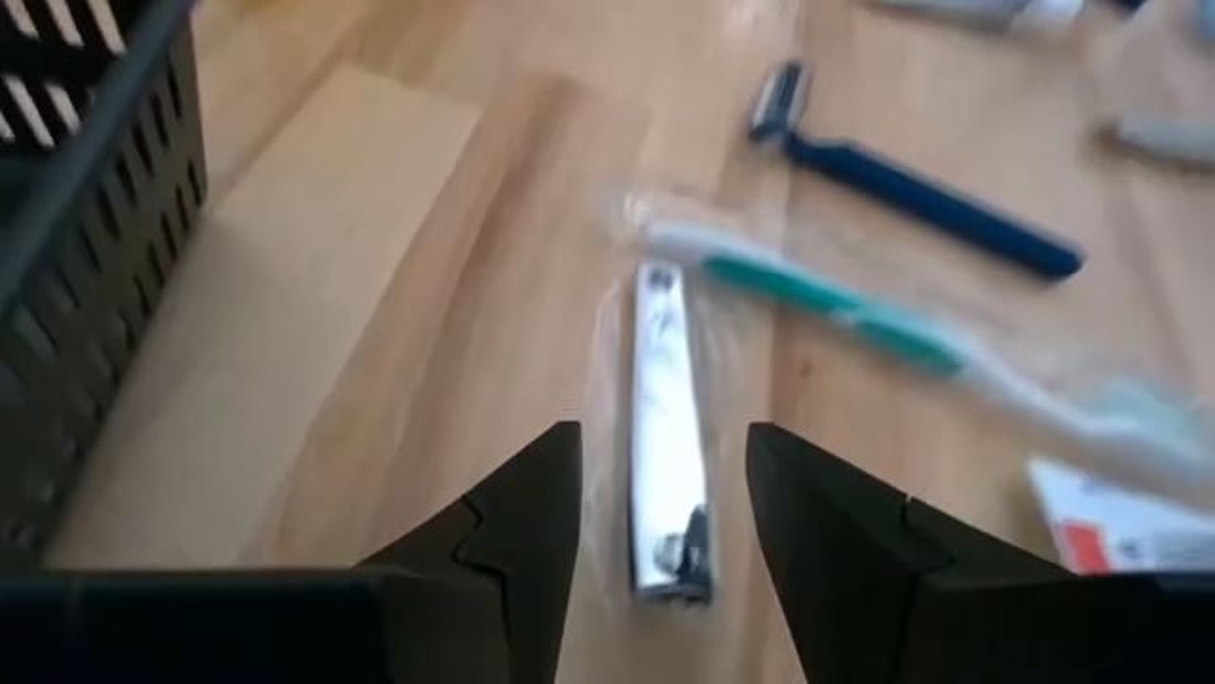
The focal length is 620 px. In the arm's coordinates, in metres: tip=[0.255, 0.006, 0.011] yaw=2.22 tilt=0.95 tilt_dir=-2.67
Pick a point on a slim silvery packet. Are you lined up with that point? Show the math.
Slim silvery packet: at (665, 428)
Where the gripper would land if it went straight down: (642, 490)
Error right in the picture ≈ 0.006 m
Error up in the picture ≈ 0.014 m
Picture right, in the arm's axes = (cos(yaw), sin(yaw)) = (cos(2.22), sin(2.22)) = (-0.605, 0.797)
Picture up, in the arm's axes = (-sin(yaw), cos(yaw)) = (-0.797, -0.605)
Move = error right × picture right + error up × picture up = 0.006 × (-0.605, 0.797) + 0.014 × (-0.797, -0.605) = (-0.015, -0.004) m
Target = tip + move = (0.255, 0.006) + (-0.015, -0.004) = (0.240, 0.002) m
Distance to move = √((-0.015)² + (-0.004)²) = 0.016 m
Lined up (within 0.02 m)? 0.016 < 0.02, so yes
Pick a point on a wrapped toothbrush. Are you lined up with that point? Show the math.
Wrapped toothbrush: at (893, 342)
Where the gripper would land if it went straight down: (642, 490)
Error right in the picture ≈ 0.072 m
Error up in the picture ≈ 0.047 m
Picture right, in the arm's axes = (cos(yaw), sin(yaw)) = (cos(2.22), sin(2.22)) = (-0.605, 0.797)
Picture up, in the arm's axes = (-sin(yaw), cos(yaw)) = (-0.797, -0.605)
Move = error right × picture right + error up × picture up = 0.072 × (-0.605, 0.797) + 0.047 × (-0.797, -0.605) = (-0.081, 0.029) m
Target = tip + move = (0.255, 0.006) + (-0.081, 0.029) = (0.174, 0.035) m
Distance to move = √((-0.081)² + 0.029²) = 0.086 m
Lined up (within 0.02 m)? 0.086 ≥ 0.02, so no
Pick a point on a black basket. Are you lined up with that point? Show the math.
Black basket: at (86, 228)
Where the gripper would land if it went straight down: (642, 490)
Error right in the picture ≈ -0.092 m
Error up in the picture ≈ 0.019 m
Picture right, in the arm's axes = (cos(yaw), sin(yaw)) = (cos(2.22), sin(2.22)) = (-0.605, 0.797)
Picture up, in the arm's axes = (-sin(yaw), cos(yaw)) = (-0.797, -0.605)
Move = error right × picture right + error up × picture up = -0.092 × (-0.605, 0.797) + 0.019 × (-0.797, -0.605) = (0.041, -0.085) m
Target = tip + move = (0.255, 0.006) + (0.041, -0.085) = (0.296, -0.079) m
Distance to move = √(0.041² + (-0.085)²) = 0.094 m
Lined up (within 0.02 m)? 0.094 ≥ 0.02, so no
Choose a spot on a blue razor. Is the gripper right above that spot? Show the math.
Blue razor: at (921, 181)
Where the gripper would land if it went straight down: (642, 490)
Error right in the picture ≈ 0.094 m
Error up in the picture ≈ 0.107 m
Picture right, in the arm's axes = (cos(yaw), sin(yaw)) = (cos(2.22), sin(2.22)) = (-0.605, 0.797)
Picture up, in the arm's axes = (-sin(yaw), cos(yaw)) = (-0.797, -0.605)
Move = error right × picture right + error up × picture up = 0.094 × (-0.605, 0.797) + 0.107 × (-0.797, -0.605) = (-0.142, 0.010) m
Target = tip + move = (0.255, 0.006) + (-0.142, 0.010) = (0.113, 0.016) m
Distance to move = √((-0.142)² + 0.010²) = 0.142 m
Lined up (within 0.02 m)? 0.142 ≥ 0.02, so no
